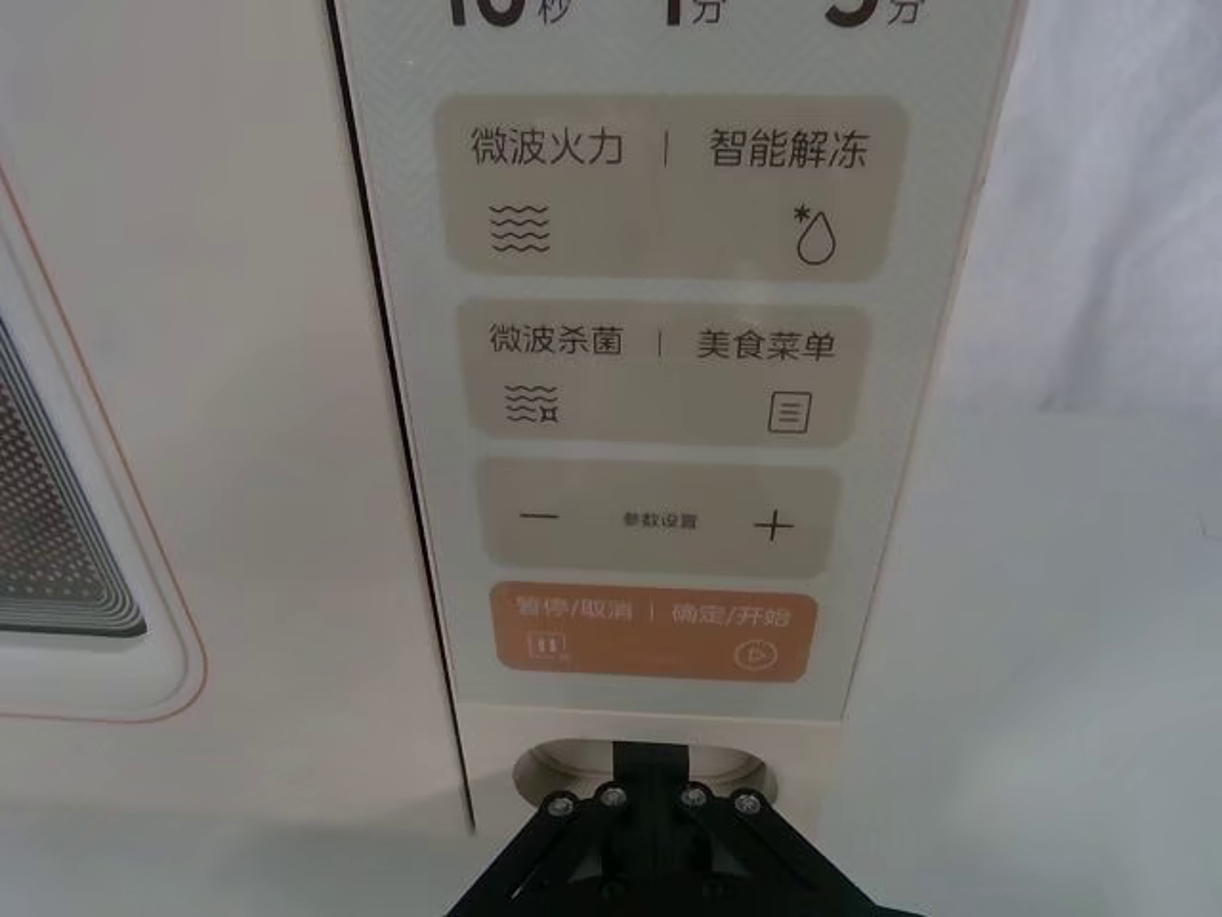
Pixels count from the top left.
depth of the button seen at (715, 520) (inches): 4.8
approx. length of the button seen at (715, 520) (inches): 2.3
